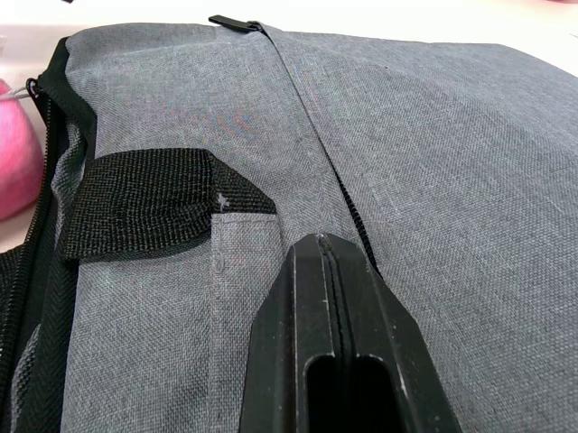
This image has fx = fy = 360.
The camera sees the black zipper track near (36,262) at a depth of 10 cm.
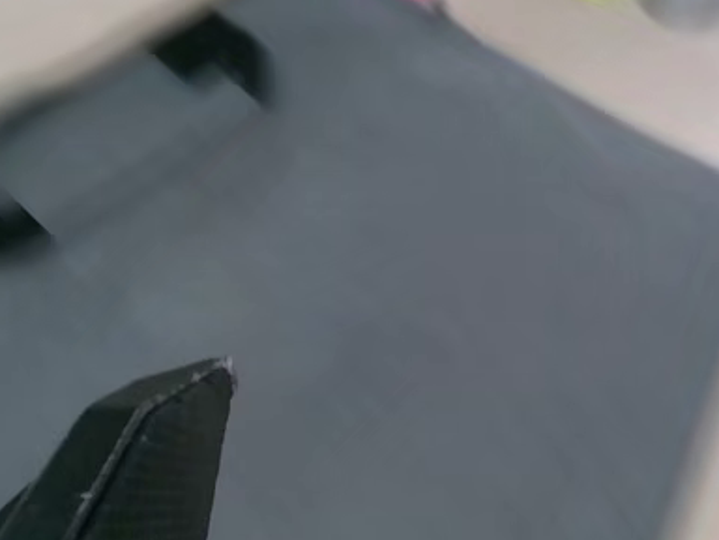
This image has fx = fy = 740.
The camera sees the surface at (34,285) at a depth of 24 cm.
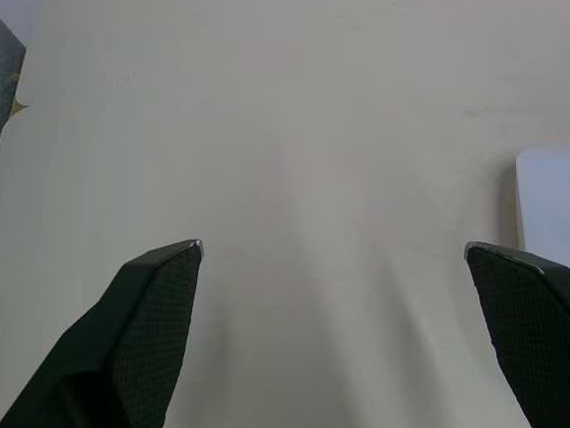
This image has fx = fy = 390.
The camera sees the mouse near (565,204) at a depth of 16 cm.
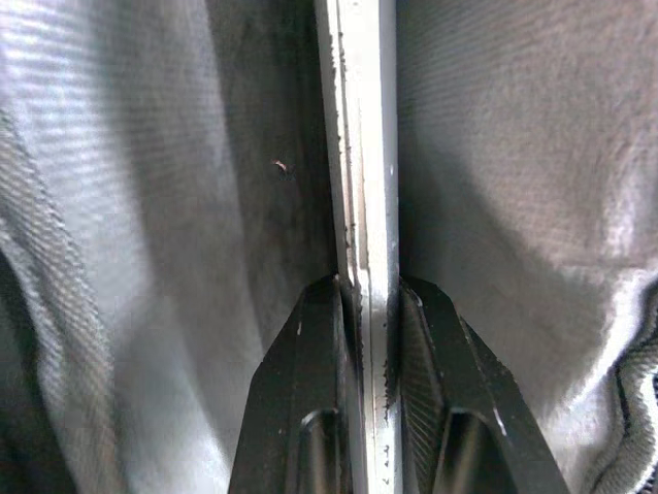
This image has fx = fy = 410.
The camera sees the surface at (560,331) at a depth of 8 cm.
